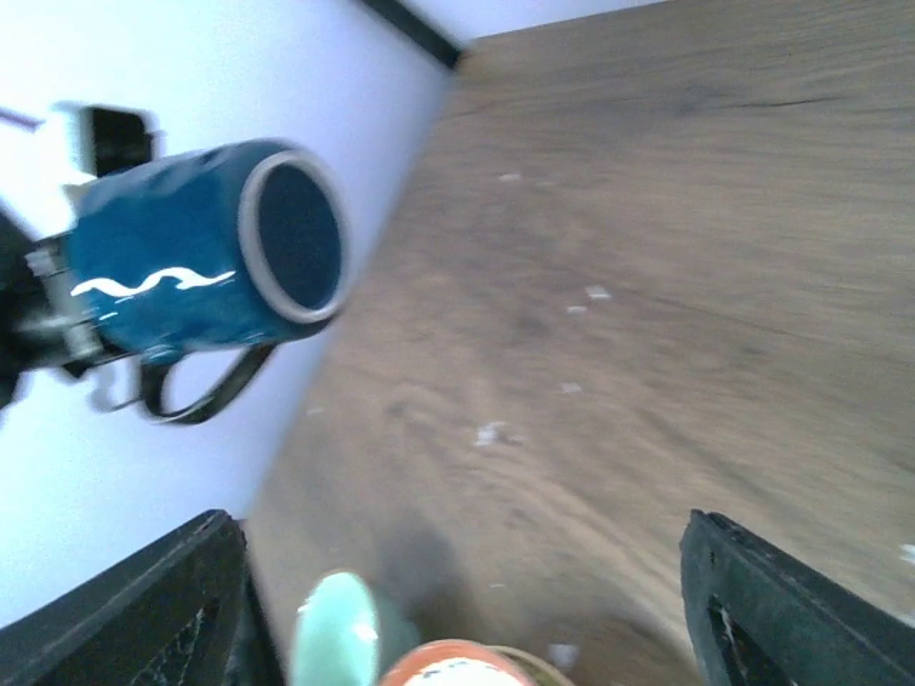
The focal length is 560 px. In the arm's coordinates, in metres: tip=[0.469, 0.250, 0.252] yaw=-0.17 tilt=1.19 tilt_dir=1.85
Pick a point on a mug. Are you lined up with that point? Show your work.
Mug: at (188, 273)
Going straight down, the gripper lands at: (887, 629)
Gap right in the picture ~ -0.114 m
Gap up in the picture ~ 0.108 m
Picture right, in the arm's axes = (cos(yaw), sin(yaw)) = (cos(-0.17), sin(-0.17)) = (0.986, -0.169)
Picture up, in the arm's axes = (-sin(yaw), cos(yaw)) = (0.169, 0.986)
Move = gap right * picture right + gap up * picture up = -0.114 * (0.986, -0.169) + 0.108 * (0.169, 0.986) = (-0.094, 0.126) m
New position = tip + move = (0.469, 0.250) + (-0.094, 0.126) = (0.375, 0.376) m
Length of the move = sqrt((-0.094)**2 + 0.126**2) = 0.157 m
Lined up (within 0.02 m)? 0.157 >= 0.02, so no
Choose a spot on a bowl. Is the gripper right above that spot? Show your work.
Bowl: at (336, 629)
Going straight down, the gripper lands at: (887, 629)
Gap right in the picture ~ -0.364 m
Gap up in the picture ~ 0.016 m
Picture right, in the arm's axes = (cos(yaw), sin(yaw)) = (cos(-0.17), sin(-0.17)) = (0.986, -0.169)
Picture up, in the arm's axes = (-sin(yaw), cos(yaw)) = (0.169, 0.986)
Move = gap right * picture right + gap up * picture up = -0.364 * (0.986, -0.169) + 0.016 * (0.169, 0.986) = (-0.356, 0.077) m
New position = tip + move = (0.469, 0.250) + (-0.356, 0.077) = (0.113, 0.327) m
Length of the move = sqrt((-0.356)**2 + 0.077**2) = 0.364 m
Lined up (within 0.02 m)? 0.364 >= 0.02, so no
